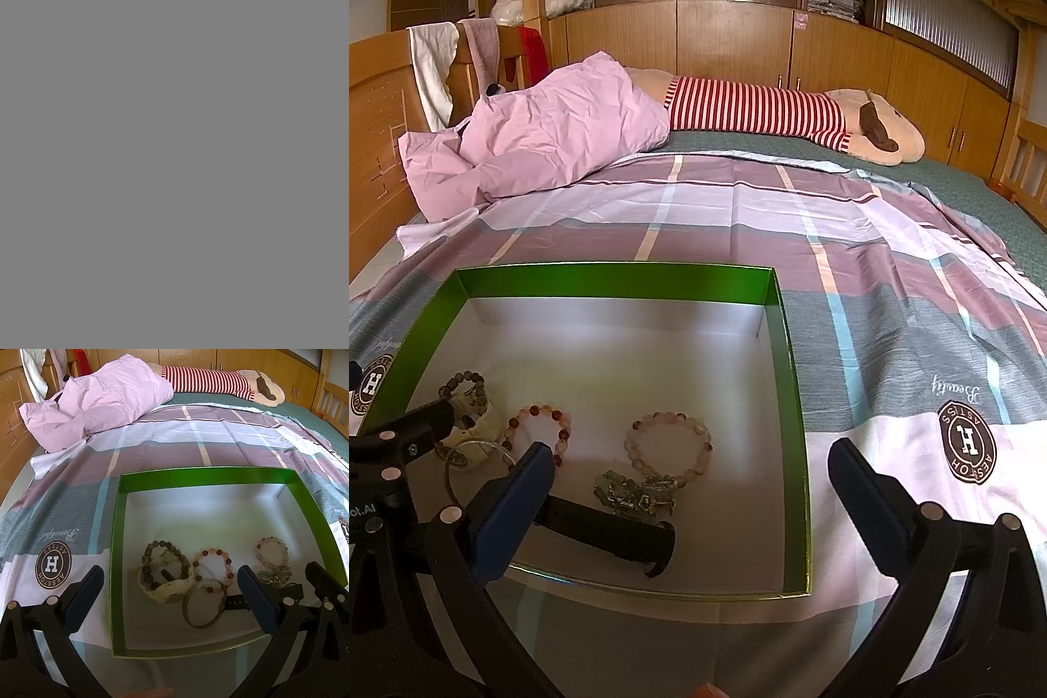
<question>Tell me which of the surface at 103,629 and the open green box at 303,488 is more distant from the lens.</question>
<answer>the open green box at 303,488</answer>
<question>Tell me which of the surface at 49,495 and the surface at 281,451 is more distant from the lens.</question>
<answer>the surface at 281,451</answer>
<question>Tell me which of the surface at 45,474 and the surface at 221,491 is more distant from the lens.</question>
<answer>the surface at 45,474</answer>
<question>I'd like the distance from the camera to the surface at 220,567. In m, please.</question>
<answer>0.205 m</answer>
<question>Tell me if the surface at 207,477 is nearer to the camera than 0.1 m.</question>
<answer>nope</answer>
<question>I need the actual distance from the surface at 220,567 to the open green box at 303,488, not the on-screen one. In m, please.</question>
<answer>0.181 m</answer>
